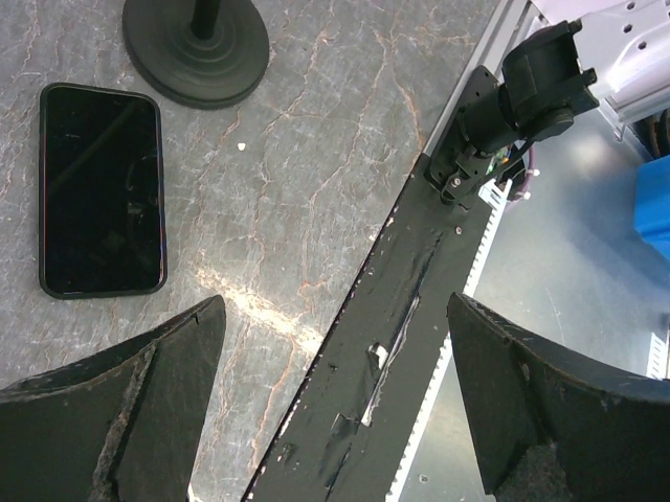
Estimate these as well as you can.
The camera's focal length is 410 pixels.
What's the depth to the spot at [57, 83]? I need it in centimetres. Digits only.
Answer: 28.2
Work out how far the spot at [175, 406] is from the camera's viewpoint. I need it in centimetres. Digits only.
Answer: 10.5
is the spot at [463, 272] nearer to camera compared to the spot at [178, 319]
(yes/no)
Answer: No.
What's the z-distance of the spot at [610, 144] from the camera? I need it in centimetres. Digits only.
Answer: 65.5
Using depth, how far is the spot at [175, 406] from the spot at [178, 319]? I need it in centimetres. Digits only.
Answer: 2.5
